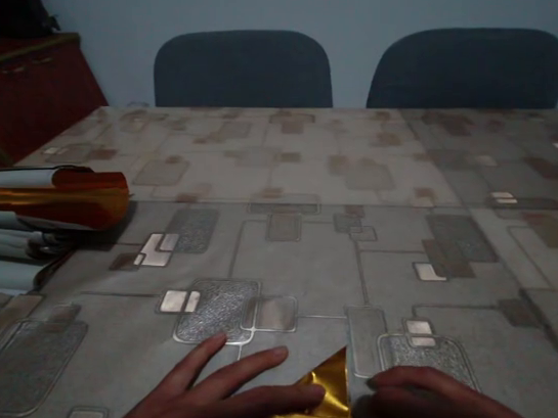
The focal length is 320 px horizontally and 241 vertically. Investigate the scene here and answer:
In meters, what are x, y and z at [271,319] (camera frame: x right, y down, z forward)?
(-0.006, 0.125, 0.276)

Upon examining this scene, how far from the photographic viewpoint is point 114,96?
1.728 m

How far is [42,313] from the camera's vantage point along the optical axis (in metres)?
0.287

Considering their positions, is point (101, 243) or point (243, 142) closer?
point (101, 243)

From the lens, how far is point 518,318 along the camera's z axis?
0.899ft

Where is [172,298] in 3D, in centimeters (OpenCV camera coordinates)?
(-9.7, 10.8, 29.6)

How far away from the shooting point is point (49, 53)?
1270 millimetres

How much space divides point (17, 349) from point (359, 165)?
0.462 metres

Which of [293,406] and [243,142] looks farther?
[243,142]

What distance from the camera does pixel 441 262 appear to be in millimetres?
326

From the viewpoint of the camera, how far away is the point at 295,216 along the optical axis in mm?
390

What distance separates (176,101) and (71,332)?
0.654 metres

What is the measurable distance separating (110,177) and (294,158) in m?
0.263

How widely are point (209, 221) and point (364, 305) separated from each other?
0.210 m

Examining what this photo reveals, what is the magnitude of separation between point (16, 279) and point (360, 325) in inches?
12.70

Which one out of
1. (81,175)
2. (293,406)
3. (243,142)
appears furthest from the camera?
(243,142)

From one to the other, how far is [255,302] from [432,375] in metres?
0.151

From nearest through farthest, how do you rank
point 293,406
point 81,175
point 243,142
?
point 293,406, point 81,175, point 243,142

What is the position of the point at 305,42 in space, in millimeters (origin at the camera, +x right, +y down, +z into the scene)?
(58, -486, 701)

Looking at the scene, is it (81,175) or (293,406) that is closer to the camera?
(293,406)

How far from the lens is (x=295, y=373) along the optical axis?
0.779 ft

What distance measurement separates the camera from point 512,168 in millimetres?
477

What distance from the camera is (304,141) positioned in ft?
1.801
